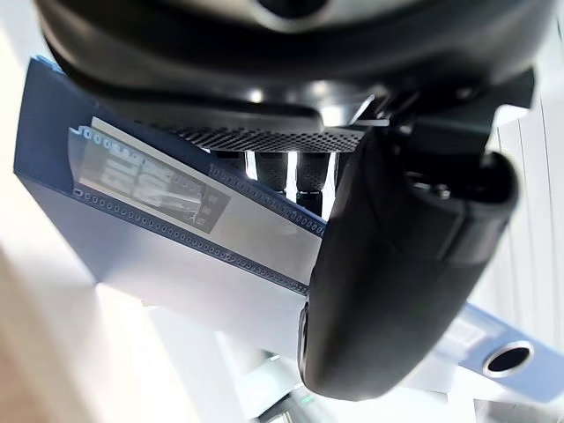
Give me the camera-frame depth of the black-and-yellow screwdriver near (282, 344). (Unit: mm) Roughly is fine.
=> black-and-yellow screwdriver not found
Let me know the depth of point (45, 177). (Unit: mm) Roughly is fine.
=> about 89 mm
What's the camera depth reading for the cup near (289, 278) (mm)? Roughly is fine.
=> not visible
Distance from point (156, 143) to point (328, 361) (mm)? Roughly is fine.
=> about 82 mm
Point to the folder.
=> (175, 256)
